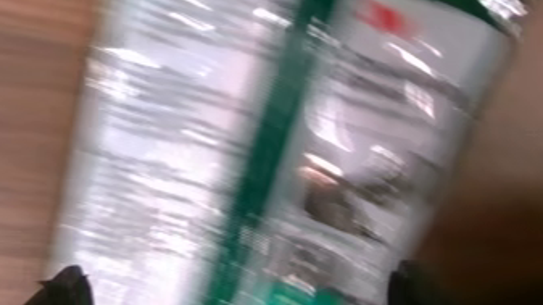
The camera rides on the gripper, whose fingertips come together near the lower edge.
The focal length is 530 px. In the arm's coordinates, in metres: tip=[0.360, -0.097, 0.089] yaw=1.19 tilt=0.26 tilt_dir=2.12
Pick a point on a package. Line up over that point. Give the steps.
Package: pixel (315, 8)
Spot straight below the gripper: (209, 134)
Gap right in the picture ≈ 0.038 m
Gap up in the picture ≈ 0.045 m
Picture right, in the arm's axes = (cos(yaw), sin(yaw)) = (cos(1.19), sin(1.19)) = (0.372, 0.928)
Picture up, in the arm's axes = (-sin(yaw), cos(yaw)) = (-0.928, 0.372)
Move = gap right × picture right + gap up × picture up = 0.038 × (0.372, 0.928) + 0.045 × (-0.928, 0.372) = (-0.028, 0.052) m
Goal = tip + move = (0.360, -0.097) + (-0.028, 0.052) = (0.332, -0.045) m
Distance to move = √((-0.028)² + 0.052²) = 0.059 m
Already lined up (within 0.02 m)? 0.059 ≥ 0.02, so no
